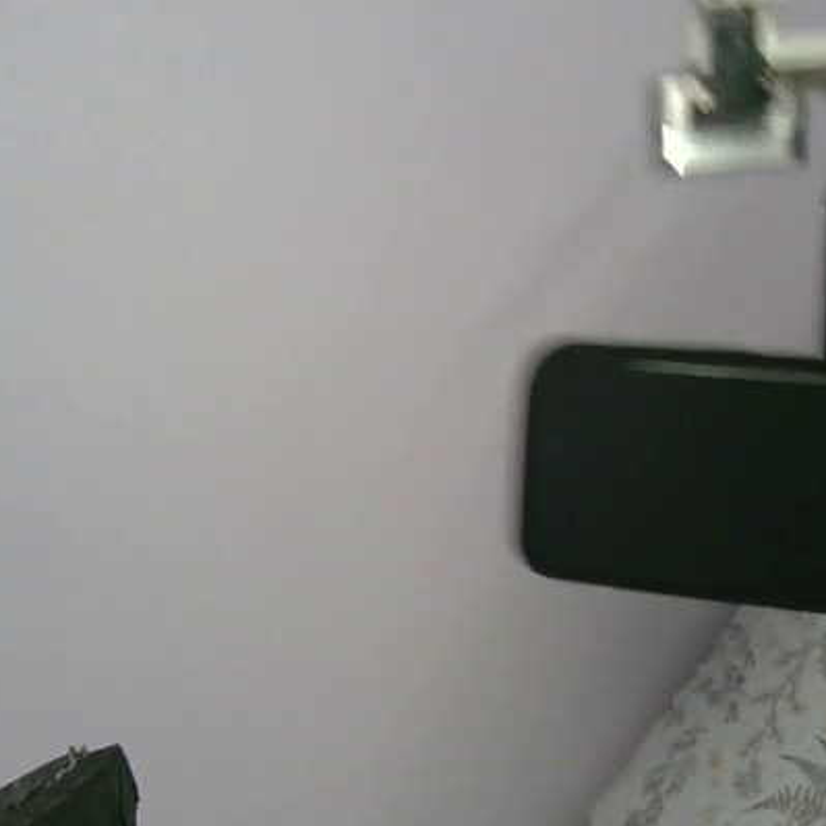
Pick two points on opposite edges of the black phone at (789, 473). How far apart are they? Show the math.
True size ≈ 7.6 cm
Edge pixels: (774, 607), (803, 358)
Size in the image = sqrt((803 - 774)^2 + (607 - 358)^2) = 251 px
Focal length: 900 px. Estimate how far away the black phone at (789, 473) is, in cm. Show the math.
Depth = focal length * true size / size in the image = 900 * 7.6 / 251 = 27.3 cm
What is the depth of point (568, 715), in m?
0.659
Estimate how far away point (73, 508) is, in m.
0.481
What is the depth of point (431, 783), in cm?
62.0
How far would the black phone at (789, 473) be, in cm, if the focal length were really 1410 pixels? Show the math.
Depth = focal length * true size / size in the image = 1410 * 7.6 / 251 = 42.7 cm
